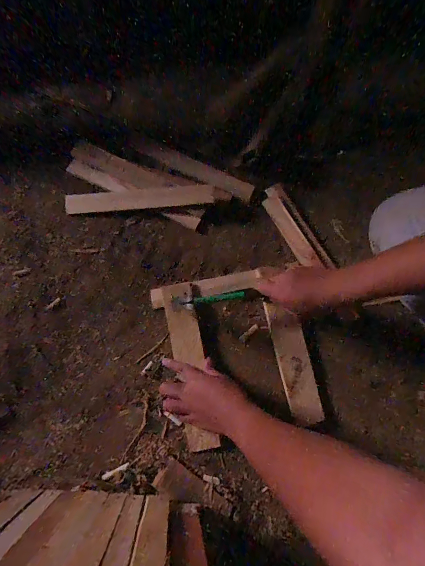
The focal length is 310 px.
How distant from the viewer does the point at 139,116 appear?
1.799ft

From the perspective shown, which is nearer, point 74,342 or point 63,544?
point 63,544

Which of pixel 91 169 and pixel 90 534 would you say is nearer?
pixel 90 534

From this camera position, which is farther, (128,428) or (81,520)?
(128,428)

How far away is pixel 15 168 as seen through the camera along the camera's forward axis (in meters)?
0.571

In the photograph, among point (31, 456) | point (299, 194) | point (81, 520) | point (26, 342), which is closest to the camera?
point (81, 520)

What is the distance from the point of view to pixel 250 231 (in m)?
0.624

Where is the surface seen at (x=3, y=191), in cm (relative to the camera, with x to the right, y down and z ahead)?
(-38.7, -16.9, 57.8)

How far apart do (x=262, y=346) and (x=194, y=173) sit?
14.13 inches

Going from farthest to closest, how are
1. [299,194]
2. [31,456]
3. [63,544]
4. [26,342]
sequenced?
1. [299,194]
2. [26,342]
3. [31,456]
4. [63,544]

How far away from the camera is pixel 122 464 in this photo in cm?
50.6

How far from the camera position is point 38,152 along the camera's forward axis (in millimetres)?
571

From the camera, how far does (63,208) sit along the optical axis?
1.992ft

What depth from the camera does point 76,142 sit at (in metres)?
0.576

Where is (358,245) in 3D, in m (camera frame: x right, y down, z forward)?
(0.280, -0.072, 0.601)

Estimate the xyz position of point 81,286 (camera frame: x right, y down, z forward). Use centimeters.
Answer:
(-24.7, 0.7, 59.2)

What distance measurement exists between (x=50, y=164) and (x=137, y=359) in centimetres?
40.0

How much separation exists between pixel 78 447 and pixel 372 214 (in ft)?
2.140

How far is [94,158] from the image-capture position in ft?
1.963

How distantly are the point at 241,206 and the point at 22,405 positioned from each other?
532 millimetres

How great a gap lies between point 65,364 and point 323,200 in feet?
1.872

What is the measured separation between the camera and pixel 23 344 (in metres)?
0.559

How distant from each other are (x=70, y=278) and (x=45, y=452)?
0.964ft
